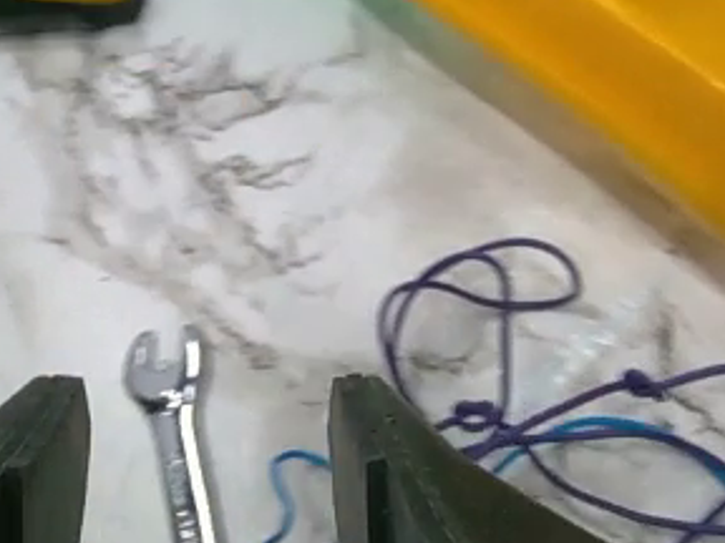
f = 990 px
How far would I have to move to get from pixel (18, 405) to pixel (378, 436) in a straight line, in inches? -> Around 1.8 in.
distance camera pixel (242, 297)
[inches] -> Around 10.6 in.
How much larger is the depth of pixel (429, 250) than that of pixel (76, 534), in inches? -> Around 4.7 in.
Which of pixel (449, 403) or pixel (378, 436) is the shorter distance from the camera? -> Pixel (378, 436).
